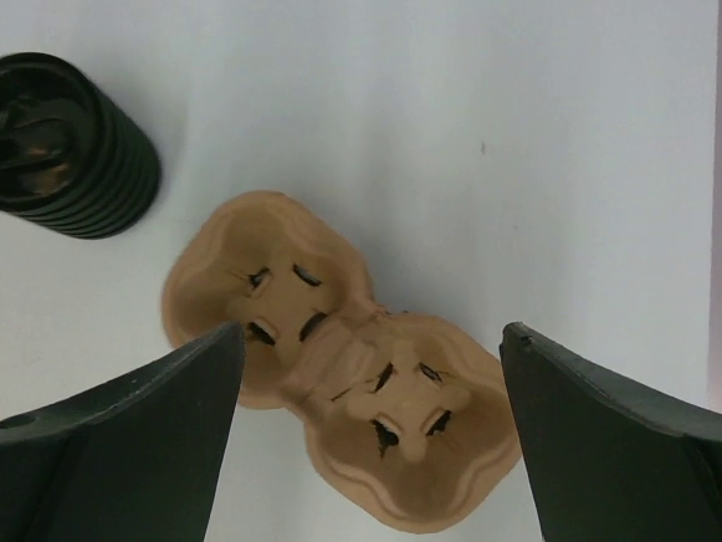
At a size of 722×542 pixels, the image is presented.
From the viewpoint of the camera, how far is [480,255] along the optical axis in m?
0.343

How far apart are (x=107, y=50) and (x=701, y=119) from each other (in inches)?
17.38

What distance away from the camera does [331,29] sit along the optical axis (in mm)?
360

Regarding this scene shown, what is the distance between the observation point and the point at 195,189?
0.350m

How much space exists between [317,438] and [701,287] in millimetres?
292

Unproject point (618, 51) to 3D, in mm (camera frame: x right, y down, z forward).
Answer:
(192, -163, 355)

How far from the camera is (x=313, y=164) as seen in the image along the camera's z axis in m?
0.350

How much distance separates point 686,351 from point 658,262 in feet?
0.215

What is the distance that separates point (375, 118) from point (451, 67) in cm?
6.8

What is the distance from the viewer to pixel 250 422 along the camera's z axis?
1.100 feet

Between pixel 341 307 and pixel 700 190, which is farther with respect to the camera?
pixel 700 190

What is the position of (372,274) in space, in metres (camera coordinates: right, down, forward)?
(0.008, 0.002, 0.343)

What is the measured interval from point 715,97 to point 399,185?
0.247m

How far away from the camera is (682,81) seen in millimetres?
353

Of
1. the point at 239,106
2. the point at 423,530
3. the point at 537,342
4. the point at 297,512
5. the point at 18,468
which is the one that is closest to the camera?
the point at 18,468

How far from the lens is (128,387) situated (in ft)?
0.313

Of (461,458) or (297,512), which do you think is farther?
(297,512)

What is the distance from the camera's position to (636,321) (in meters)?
0.337

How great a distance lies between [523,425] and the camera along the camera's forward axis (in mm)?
127

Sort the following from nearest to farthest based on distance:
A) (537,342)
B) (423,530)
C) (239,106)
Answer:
1. (537,342)
2. (423,530)
3. (239,106)

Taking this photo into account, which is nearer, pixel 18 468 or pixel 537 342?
pixel 18 468

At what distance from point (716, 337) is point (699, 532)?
35.1cm

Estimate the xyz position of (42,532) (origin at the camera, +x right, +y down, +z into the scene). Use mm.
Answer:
(-42, 35, 64)
